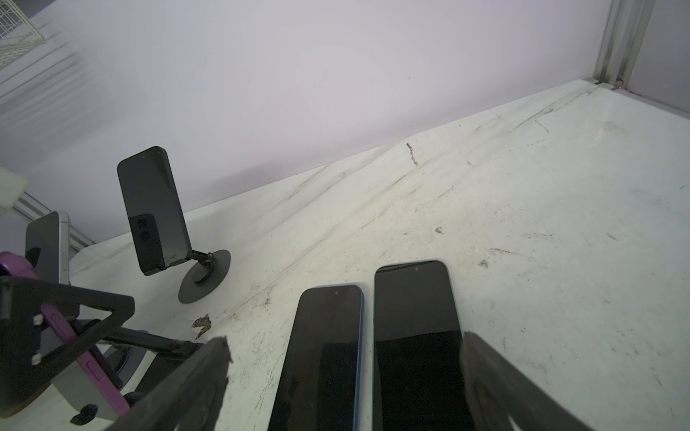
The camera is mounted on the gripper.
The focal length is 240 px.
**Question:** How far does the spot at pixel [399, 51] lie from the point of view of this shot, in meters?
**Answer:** Approximately 0.389 m

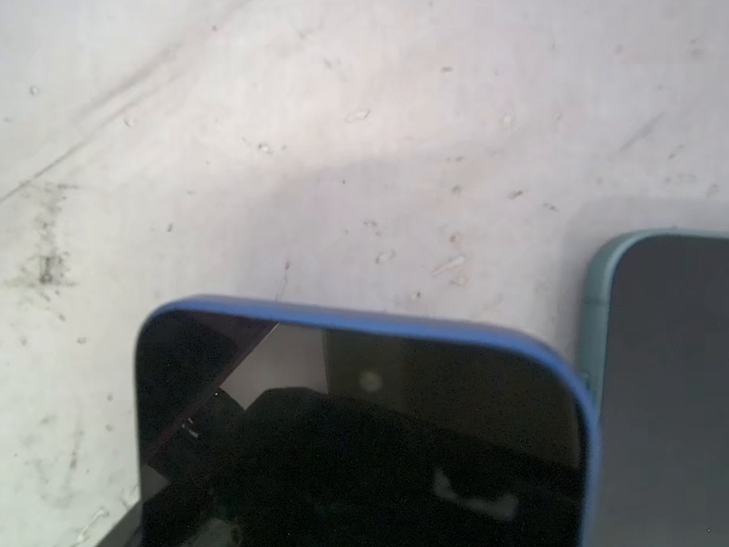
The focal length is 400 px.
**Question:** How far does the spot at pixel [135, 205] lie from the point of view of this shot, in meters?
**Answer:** Approximately 0.092 m

